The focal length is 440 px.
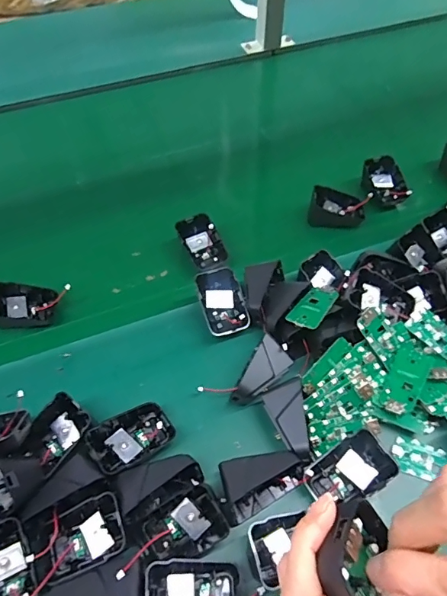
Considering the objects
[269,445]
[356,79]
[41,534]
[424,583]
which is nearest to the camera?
[424,583]

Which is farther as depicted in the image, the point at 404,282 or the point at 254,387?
the point at 404,282

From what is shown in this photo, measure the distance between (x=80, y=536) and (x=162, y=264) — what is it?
0.998 feet

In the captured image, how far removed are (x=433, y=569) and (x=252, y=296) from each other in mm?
313

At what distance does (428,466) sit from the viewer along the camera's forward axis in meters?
0.383

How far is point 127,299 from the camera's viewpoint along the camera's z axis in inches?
20.19

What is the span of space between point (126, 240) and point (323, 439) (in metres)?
0.433

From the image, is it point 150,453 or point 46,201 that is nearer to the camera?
point 150,453

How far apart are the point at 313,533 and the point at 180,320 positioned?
1.023 feet

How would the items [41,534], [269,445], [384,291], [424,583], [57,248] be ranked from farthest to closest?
1. [57,248]
2. [384,291]
3. [269,445]
4. [41,534]
5. [424,583]

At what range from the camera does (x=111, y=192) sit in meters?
0.669

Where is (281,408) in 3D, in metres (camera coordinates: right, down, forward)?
(0.051, 0.097, 0.383)

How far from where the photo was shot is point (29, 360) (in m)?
0.445

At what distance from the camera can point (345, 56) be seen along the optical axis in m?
0.850

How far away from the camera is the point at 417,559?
0.171m

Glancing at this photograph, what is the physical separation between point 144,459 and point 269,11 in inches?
31.53

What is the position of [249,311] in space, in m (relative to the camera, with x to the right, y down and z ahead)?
(0.027, 0.014, 0.451)

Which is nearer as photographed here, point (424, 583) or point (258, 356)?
point (424, 583)

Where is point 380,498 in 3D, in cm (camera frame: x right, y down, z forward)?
(13.4, 17.2, 37.4)

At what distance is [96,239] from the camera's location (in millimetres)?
658

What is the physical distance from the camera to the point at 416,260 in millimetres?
500

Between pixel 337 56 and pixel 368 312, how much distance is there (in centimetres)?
65.5

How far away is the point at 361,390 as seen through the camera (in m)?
0.401
